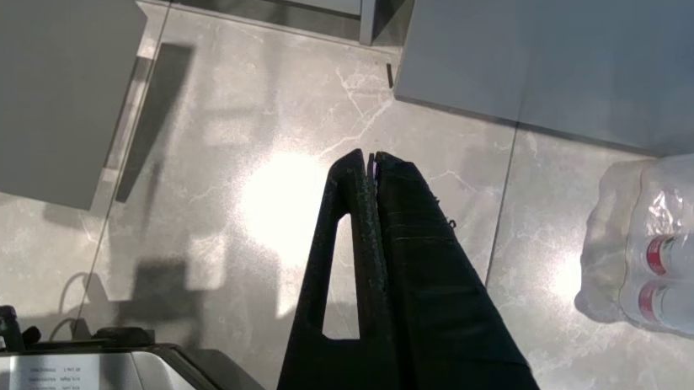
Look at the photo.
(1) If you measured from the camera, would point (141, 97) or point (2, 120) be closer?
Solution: point (2, 120)
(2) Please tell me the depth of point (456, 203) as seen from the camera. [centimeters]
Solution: 82.9 cm
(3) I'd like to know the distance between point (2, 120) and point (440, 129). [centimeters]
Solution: 58.2 cm
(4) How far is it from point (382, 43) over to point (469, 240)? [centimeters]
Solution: 33.4 cm
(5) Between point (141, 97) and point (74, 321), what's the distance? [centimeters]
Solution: 36.2 cm
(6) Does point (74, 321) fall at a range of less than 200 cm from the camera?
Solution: yes
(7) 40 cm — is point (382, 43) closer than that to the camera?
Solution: no
